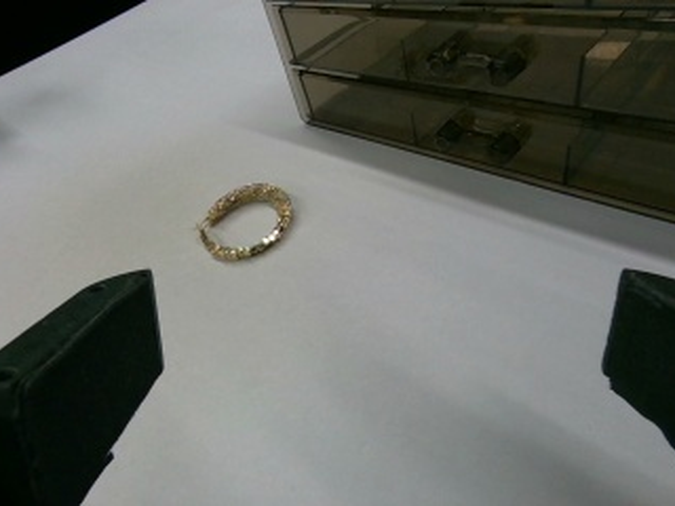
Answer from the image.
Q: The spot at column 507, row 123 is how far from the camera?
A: 18.0 cm
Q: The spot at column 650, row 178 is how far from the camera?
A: 15.6 cm
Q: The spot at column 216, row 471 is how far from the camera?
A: 13.9 cm
